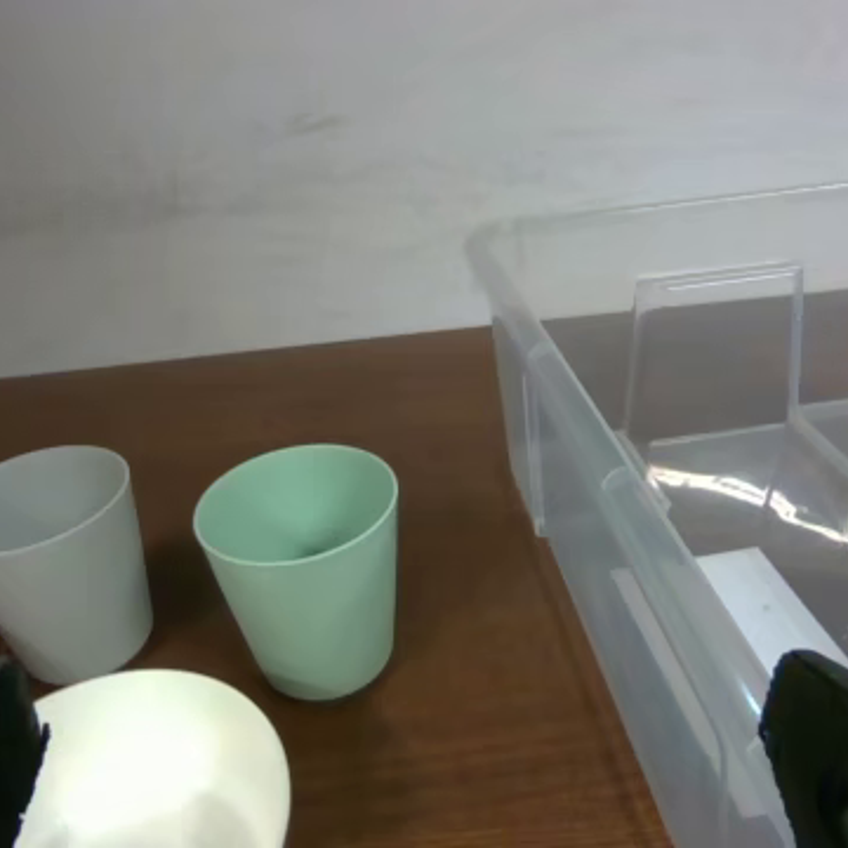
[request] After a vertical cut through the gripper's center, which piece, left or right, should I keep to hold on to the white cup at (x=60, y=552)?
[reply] left
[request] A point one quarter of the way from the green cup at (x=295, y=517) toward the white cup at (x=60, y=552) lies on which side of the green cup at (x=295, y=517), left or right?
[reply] left
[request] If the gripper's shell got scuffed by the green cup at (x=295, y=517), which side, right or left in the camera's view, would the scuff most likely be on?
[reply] left
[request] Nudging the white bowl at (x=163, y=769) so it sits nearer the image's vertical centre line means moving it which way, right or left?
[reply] right
